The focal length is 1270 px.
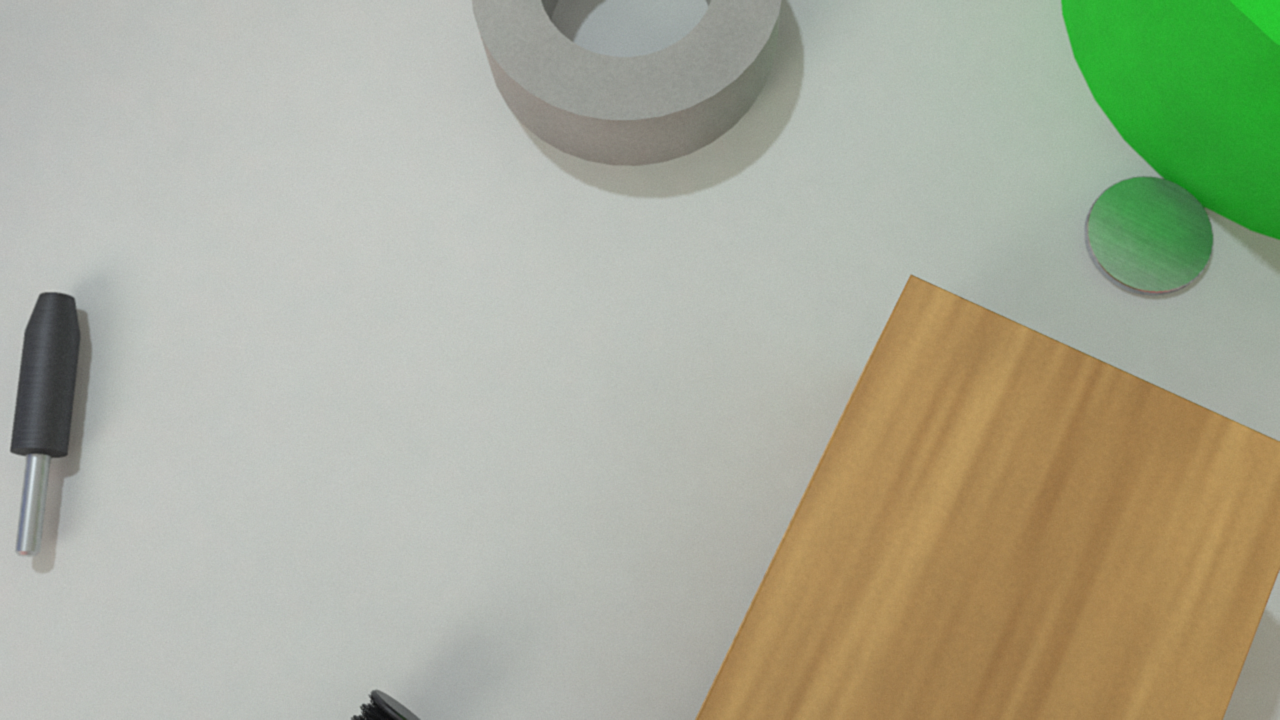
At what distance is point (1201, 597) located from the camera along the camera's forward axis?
0.539 ft

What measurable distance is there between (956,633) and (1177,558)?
3.1 centimetres

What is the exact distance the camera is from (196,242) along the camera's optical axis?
0.238 metres

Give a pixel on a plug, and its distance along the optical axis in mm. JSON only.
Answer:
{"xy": [44, 406], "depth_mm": 221}

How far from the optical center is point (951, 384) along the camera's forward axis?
17.3 centimetres

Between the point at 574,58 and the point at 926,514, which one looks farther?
the point at 574,58

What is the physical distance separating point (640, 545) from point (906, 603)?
6.4 centimetres

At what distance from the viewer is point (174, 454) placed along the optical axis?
0.745 ft

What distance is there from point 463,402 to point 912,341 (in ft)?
0.287

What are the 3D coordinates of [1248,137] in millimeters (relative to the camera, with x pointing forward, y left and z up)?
(209, -100, 37)

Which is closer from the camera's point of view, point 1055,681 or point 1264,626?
point 1055,681

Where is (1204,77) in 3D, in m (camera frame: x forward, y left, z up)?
(0.206, -0.092, 0.046)

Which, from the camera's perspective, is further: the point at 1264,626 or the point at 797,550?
the point at 1264,626

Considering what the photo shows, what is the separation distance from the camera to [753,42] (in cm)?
22.4

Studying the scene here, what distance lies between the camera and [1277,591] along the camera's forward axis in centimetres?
21.3

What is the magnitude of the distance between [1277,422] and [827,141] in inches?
3.69

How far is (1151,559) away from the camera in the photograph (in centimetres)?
16.6

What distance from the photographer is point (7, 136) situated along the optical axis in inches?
9.67
